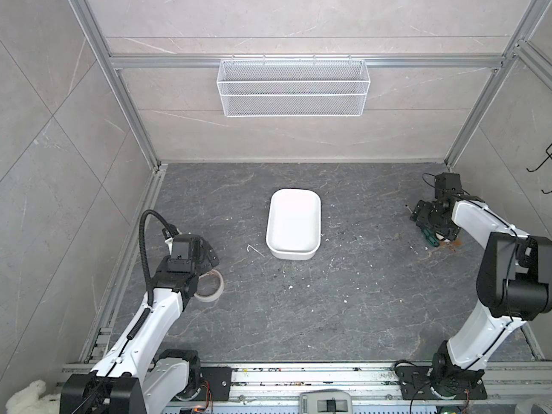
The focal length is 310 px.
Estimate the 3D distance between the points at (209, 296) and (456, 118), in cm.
102.5
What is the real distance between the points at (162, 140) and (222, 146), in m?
0.225
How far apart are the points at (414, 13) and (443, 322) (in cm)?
84.7
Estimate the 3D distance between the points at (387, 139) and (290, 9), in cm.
58.9
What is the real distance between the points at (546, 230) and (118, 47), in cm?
130.4
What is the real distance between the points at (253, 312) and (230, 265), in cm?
16.4
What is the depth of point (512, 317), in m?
0.527
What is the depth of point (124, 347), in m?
0.458
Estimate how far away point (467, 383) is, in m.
0.687
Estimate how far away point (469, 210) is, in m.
0.655
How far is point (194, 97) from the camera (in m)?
1.036
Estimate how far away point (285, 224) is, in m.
1.023
